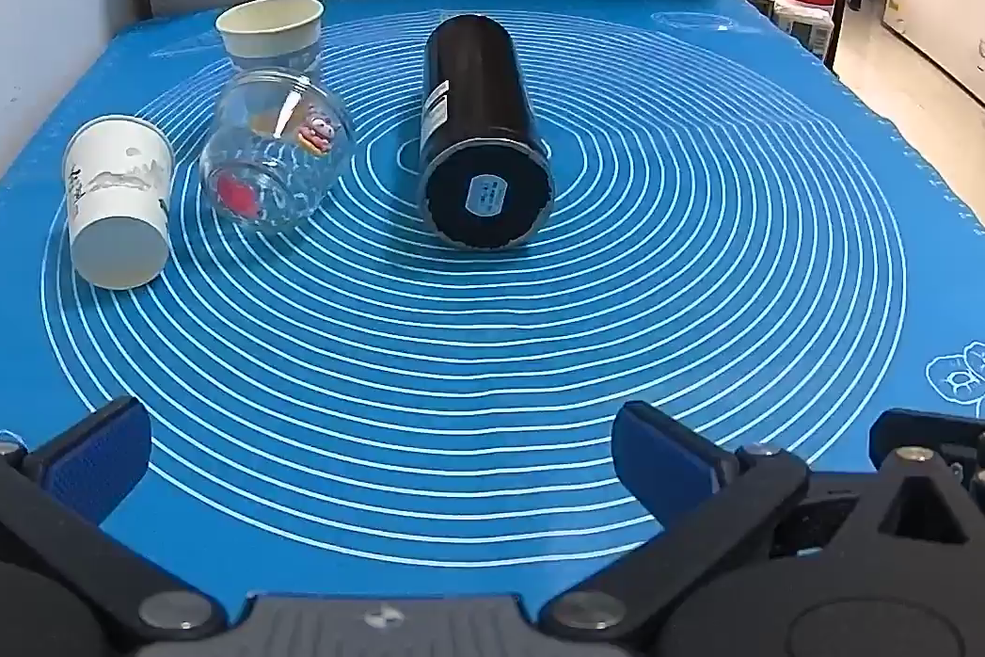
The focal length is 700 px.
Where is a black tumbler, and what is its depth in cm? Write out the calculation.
Pixel: (480, 133)
Edges: (421, 132), (536, 132)
Apparent size = 536 - 421 = 115 px
True size ≈ 5.9 cm
Depth = focal length * true size / apparent size = 700 * 5.9 / 115 = 35.9 cm
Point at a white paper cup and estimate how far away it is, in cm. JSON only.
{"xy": [118, 200], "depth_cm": 33.6}
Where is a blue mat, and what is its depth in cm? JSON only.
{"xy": [572, 377], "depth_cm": 29.2}
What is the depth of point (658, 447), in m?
0.113
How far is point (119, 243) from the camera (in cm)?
33.8
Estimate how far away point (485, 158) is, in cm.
33.6
